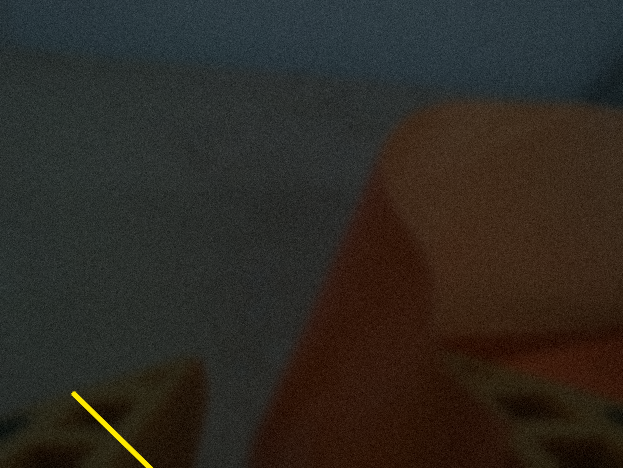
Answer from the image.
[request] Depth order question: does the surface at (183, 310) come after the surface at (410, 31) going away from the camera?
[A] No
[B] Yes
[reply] A
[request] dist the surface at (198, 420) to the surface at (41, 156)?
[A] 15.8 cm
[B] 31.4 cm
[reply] B
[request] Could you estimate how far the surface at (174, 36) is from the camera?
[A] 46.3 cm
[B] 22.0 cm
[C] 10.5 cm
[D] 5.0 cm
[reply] A
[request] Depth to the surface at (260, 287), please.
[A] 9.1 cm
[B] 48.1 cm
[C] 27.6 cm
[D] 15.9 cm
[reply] C
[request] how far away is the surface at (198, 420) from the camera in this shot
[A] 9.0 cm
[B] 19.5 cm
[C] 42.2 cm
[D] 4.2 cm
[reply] A
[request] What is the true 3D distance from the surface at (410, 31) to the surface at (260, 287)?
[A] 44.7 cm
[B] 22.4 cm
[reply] A
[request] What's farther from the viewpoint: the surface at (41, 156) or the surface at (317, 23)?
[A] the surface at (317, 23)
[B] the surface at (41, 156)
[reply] A
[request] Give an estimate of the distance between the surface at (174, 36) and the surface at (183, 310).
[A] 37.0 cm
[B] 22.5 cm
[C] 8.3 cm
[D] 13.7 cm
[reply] A
